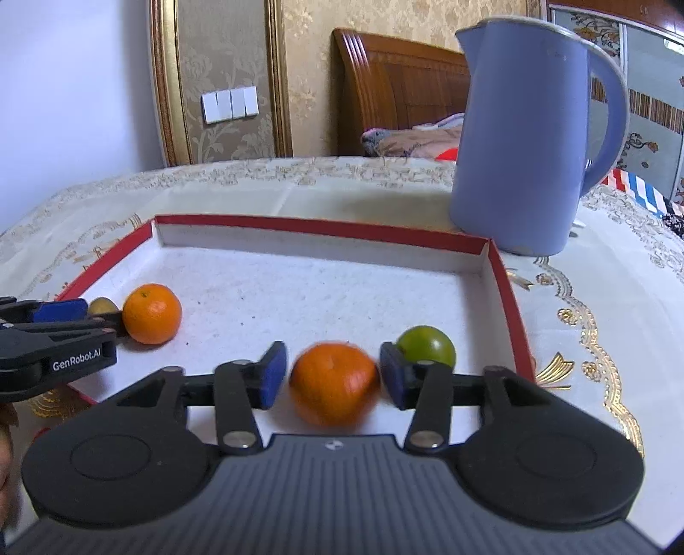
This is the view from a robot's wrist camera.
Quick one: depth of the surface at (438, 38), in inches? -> 47.7
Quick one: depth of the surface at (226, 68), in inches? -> 29.7
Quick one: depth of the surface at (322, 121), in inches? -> 42.0
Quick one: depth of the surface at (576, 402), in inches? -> 5.3
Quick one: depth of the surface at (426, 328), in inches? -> 6.1
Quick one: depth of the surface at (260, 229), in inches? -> 10.5
